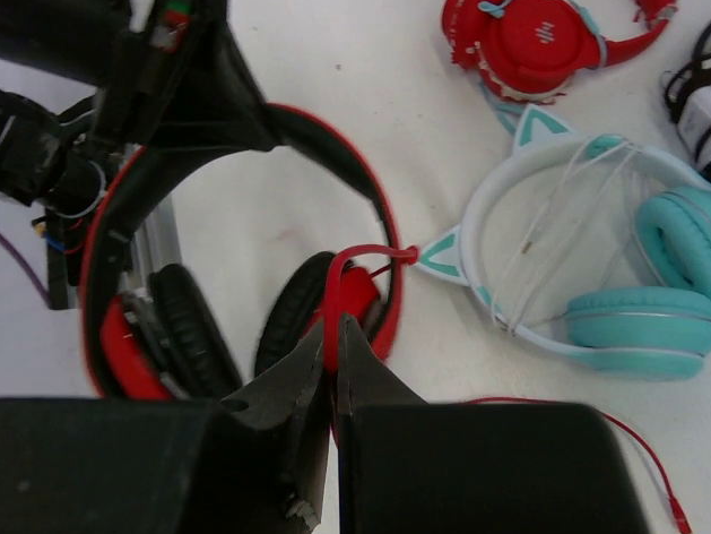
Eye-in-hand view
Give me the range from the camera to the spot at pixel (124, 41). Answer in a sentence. In camera coordinates, the spot at pixel (124, 41) has a depth of 16.7 cm.
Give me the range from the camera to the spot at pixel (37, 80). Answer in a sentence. In camera coordinates, the spot at pixel (37, 80) has a depth of 55.5 cm.
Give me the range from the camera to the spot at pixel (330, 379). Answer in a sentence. In camera coordinates, the spot at pixel (330, 379) has a depth of 9.3 cm.
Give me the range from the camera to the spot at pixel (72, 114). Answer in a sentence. In camera coordinates, the spot at pixel (72, 114) has a depth of 48.5 cm.
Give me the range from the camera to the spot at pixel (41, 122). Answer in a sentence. In camera coordinates, the spot at pixel (41, 122) has a depth of 37.5 cm.
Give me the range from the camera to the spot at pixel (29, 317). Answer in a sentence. In camera coordinates, the spot at pixel (29, 317) has a depth of 46.2 cm.
